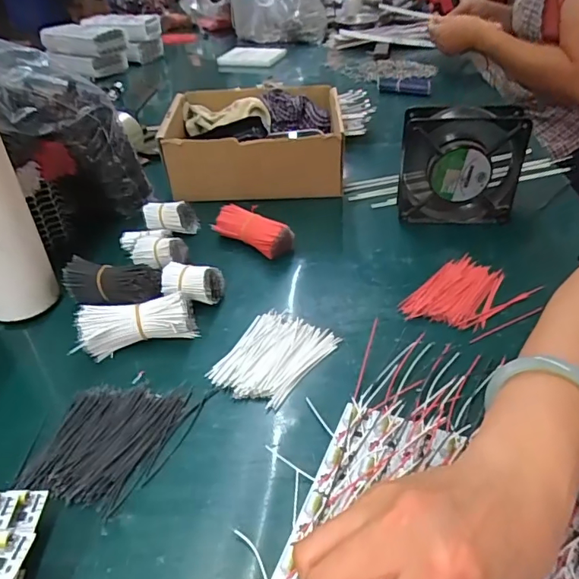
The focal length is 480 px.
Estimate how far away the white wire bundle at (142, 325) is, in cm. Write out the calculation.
Edges: (70, 351), (199, 334)
Real size ≈ 11.1 cm
Size in pixels = √((199 − 70)² + (351 − 334)²) = 130 px
Depth = focal length × real size / size in pixels = 480 × 11.1 / 130 = 41.0 cm
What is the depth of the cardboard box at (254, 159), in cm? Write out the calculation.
Edges: (158, 145), (344, 139)
Real size ≈ 24.4 cm
Size in pixels = √((344 − 158)² + (145 − 139)²) = 186 px
Depth = focal length × real size / size in pixels = 480 × 24.4 / 186 = 63.0 cm
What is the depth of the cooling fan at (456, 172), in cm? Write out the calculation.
Edges: (401, 159), (525, 159)
Real size ≈ 13.3 cm
Size in pixels = 525 − 401 = 124 px
Depth = focal length × real size / size in pixels = 480 × 13.3 / 124 = 51.5 cm
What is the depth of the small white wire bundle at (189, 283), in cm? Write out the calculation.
Edges: (161, 274), (224, 289)
Real size ≈ 6.0 cm
Size in pixels = √((224 − 161)² + (289 − 274)²) = 65 px
Depth = focal length × real size / size in pixels = 480 × 6.0 / 65 = 44.3 cm
